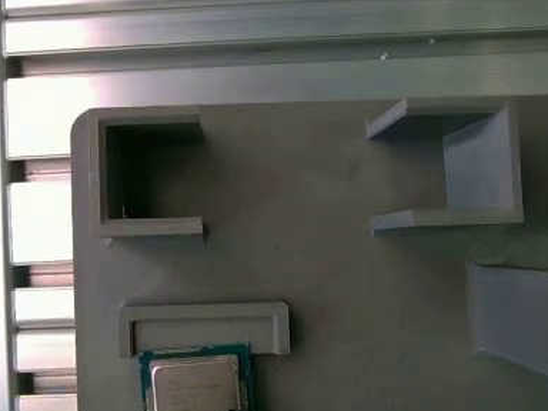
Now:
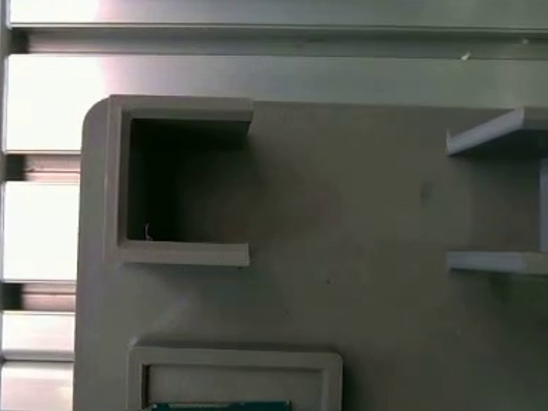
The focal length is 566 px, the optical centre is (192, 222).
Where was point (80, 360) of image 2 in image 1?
[80, 323]
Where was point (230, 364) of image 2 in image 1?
[199, 317]
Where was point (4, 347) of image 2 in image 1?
[18, 318]
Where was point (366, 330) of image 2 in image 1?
[310, 284]
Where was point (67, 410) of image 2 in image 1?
[72, 365]
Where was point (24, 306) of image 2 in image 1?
[32, 284]
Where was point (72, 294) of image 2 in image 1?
[70, 273]
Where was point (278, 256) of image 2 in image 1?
[235, 229]
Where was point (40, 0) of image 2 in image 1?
[30, 33]
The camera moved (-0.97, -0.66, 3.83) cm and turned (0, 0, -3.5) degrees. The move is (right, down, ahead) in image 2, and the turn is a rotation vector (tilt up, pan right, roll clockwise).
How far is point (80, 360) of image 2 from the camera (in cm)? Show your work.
Same point in image 1: (80, 323)
Lens distortion: small
Without the rotation = (80, 323) rotated by (0, 0, 3.5) degrees = (74, 316)
Shift in y = 316 - 360 = -44 px
Pixels from centre = 316 - 222 = 94 px
Depth = (focal length × move down - pixels from centre × move ahead) / shift = (566 × (-0.66) - 94 × 3.83) / (-44) = (-373.56 - 360.02) / (-44) = -733.58 / (-44) = 16.7 cm
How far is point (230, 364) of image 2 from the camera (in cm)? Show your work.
Same point in image 1: (199, 317)
Lens distortion: small
Without the rotation = (199, 317) rotated by (0, 0, 3.5) degrees = (193, 317)
Shift in y = 317 - 364 = -47 px
Pixels from centre = 317 - 222 = 95 px
Depth = (focal length × move down - pixels from centre × move ahead) / shift = (566 × (-0.66) - 95 × 3.83) / (-47) = (-373.56 - 363.85) / (-47) = -737.41 / (-47) = 15.7 cm
